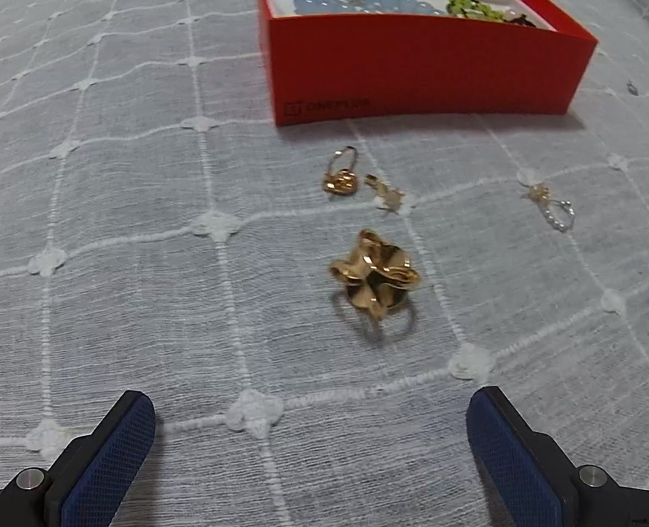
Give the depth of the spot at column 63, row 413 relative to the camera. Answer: 9.9 cm
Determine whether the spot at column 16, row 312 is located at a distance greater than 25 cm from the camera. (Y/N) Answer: N
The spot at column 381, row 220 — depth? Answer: 14.6 cm
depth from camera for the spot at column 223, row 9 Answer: 26.0 cm
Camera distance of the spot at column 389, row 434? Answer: 10.4 cm
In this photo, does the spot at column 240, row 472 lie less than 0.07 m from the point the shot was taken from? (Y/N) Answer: N
